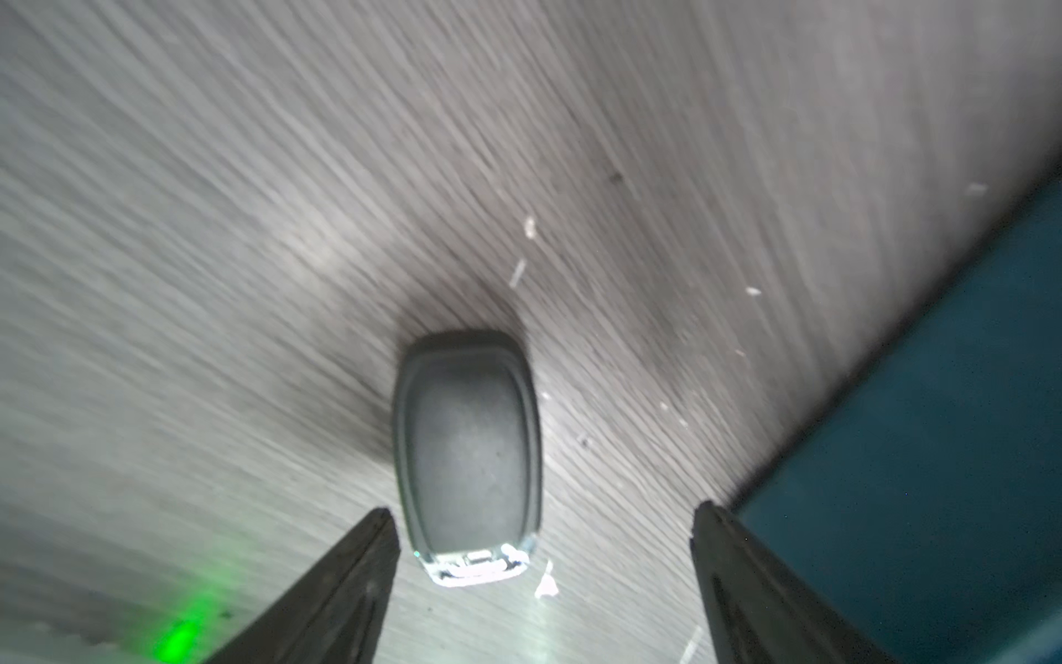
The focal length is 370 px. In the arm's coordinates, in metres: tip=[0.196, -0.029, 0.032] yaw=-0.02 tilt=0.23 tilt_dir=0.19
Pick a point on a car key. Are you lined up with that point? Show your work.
Car key: at (468, 454)
Where the gripper would land: (537, 523)
Gap right in the image ~ -0.016 m
Gap up in the image ~ 0.023 m
Image right, in the arm's axes = (cos(yaw), sin(yaw)) = (cos(-0.02), sin(-0.02)) = (1.000, -0.020)
Image up, in the arm's axes = (-sin(yaw), cos(yaw)) = (0.020, 1.000)
Move = gap right * image right + gap up * image up = -0.016 * (1.000, -0.020) + 0.023 * (0.020, 1.000) = (-0.016, 0.023) m
Target = tip + move = (0.196, -0.029) + (-0.016, 0.023) = (0.180, -0.006) m
Distance to move = sqrt((-0.016)**2 + 0.023**2) = 0.028 m
Lined up (within 0.02 m)? 0.028 >= 0.02, so no
